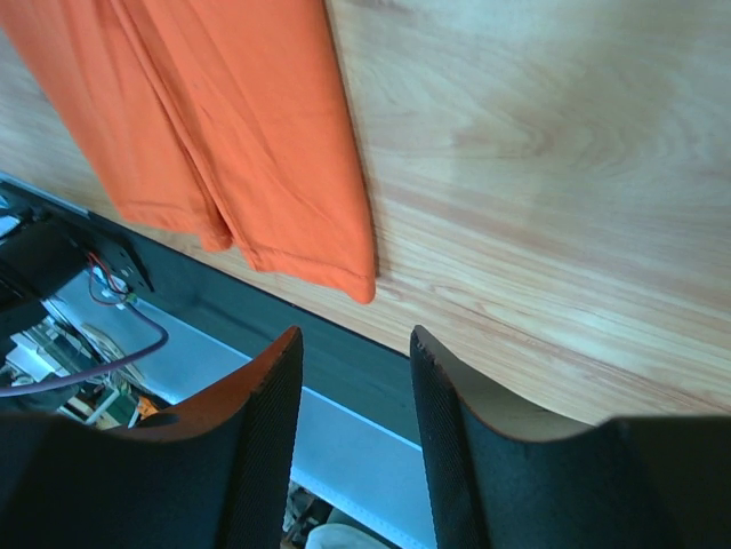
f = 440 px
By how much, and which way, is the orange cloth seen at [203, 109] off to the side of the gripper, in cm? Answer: left by 7.4
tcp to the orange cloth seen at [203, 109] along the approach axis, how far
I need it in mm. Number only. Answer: 113
